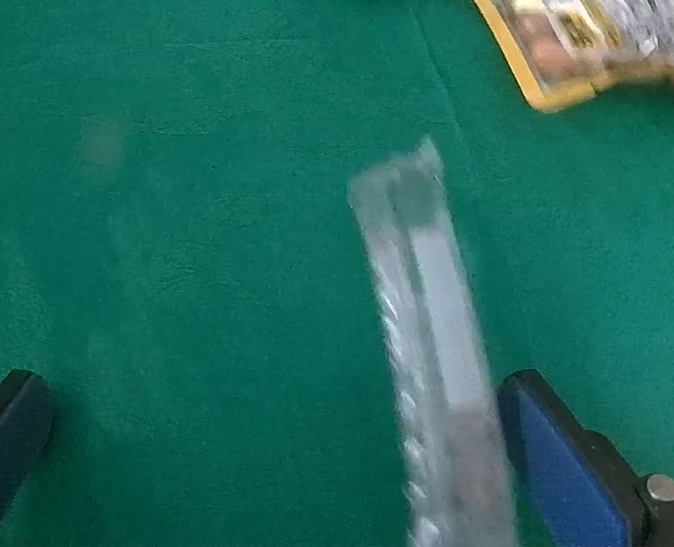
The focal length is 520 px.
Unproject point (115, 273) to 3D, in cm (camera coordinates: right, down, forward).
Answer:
(-5.5, 0.1, 12.3)

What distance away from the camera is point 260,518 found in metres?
0.103

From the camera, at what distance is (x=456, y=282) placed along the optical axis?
131mm

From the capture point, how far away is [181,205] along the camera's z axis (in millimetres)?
133

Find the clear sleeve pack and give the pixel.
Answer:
(443, 407)

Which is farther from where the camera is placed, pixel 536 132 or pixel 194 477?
pixel 536 132

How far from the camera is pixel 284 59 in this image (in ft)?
0.528

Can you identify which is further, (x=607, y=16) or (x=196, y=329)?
(x=607, y=16)

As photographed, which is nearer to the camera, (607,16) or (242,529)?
(242,529)

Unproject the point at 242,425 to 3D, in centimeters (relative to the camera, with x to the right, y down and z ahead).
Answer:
(-2.0, 3.4, 11.2)

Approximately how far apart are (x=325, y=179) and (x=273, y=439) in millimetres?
70

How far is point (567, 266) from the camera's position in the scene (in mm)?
137

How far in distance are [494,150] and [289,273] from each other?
0.074 metres

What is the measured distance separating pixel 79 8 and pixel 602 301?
209 millimetres

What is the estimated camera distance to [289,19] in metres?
0.170

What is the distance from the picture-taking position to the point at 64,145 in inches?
5.40

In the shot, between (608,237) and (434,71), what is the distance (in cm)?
7.9

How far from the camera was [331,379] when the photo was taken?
4.65 inches
